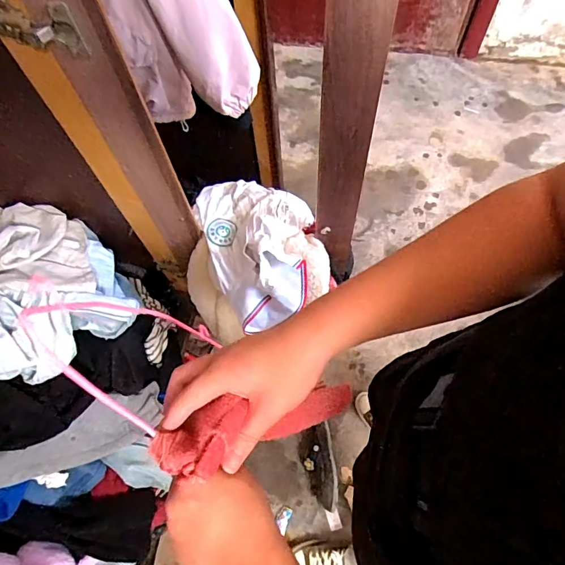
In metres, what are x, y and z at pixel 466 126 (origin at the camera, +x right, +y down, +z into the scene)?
(0.777, -0.660, 1.819)

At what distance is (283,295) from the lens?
2.526ft

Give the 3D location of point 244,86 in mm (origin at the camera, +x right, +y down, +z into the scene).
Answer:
(-76, -393, 864)

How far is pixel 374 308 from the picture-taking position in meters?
0.366

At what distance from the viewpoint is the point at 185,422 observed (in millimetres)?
382

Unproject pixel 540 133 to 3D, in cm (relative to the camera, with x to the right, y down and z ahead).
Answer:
(107.6, -62.2, 179.4)

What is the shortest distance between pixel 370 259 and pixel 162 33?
3.435 feet

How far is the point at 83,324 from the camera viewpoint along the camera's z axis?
0.800 m

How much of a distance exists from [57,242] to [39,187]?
0.112 meters

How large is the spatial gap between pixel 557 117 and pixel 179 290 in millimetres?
1754

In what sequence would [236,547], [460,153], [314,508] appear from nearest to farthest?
[236,547], [314,508], [460,153]

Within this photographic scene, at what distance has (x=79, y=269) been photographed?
30.99 inches

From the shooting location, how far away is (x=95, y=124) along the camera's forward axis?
56.7 centimetres

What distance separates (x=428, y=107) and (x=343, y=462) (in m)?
1.484

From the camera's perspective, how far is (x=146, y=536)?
34.58 inches

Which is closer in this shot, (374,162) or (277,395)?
(277,395)

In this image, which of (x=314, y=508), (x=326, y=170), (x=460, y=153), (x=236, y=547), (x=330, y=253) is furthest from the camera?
(x=460, y=153)

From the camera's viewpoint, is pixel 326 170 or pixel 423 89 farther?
pixel 423 89

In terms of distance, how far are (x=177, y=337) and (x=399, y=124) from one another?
4.398 feet

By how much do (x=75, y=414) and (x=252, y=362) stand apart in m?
0.578

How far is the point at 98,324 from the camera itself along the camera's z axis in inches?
31.57

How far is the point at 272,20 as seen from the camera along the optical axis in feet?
6.927

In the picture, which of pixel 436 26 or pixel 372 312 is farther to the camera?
pixel 436 26
